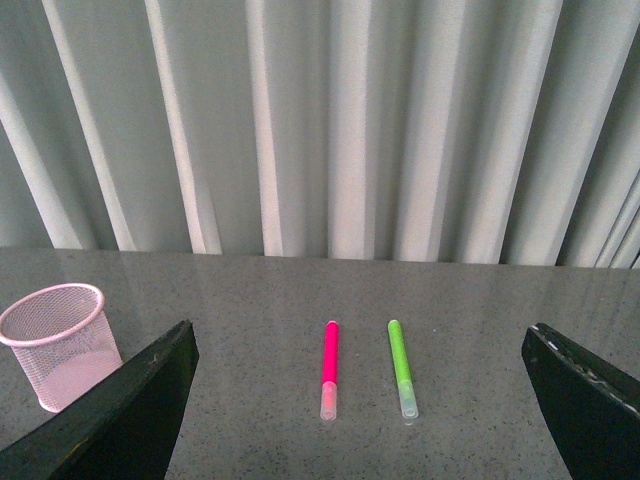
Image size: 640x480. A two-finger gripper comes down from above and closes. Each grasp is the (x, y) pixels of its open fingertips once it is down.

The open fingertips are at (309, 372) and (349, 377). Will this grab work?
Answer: Yes

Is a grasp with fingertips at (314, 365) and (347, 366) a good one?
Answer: Yes

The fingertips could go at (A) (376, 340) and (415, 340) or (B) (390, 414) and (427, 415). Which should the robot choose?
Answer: A

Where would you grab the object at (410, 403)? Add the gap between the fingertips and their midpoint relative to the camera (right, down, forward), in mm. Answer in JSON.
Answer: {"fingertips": [[383, 363], [415, 364]], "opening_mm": 36, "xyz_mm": [89, 135, 451]}

